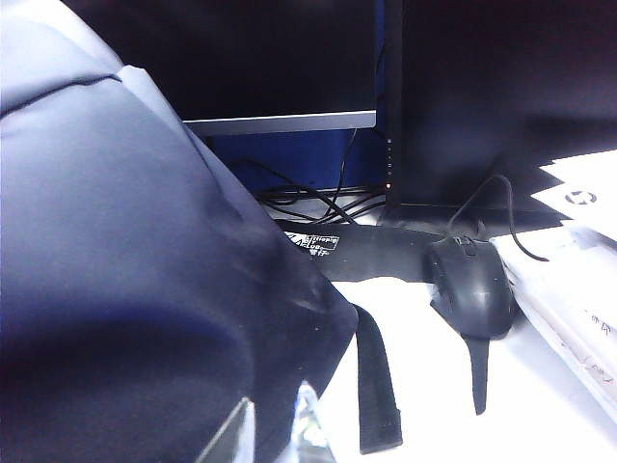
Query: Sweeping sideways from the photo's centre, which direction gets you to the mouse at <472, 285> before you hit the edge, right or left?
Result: right
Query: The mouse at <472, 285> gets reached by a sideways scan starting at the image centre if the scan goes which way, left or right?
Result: right
